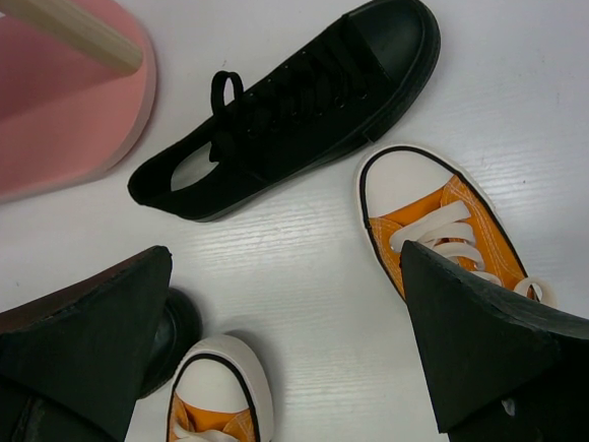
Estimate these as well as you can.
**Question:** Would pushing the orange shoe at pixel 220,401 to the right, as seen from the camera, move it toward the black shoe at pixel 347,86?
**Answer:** yes

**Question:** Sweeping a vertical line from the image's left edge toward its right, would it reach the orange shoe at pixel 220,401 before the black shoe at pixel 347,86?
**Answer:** yes

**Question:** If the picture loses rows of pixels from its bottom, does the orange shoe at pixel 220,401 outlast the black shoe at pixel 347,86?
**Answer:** no

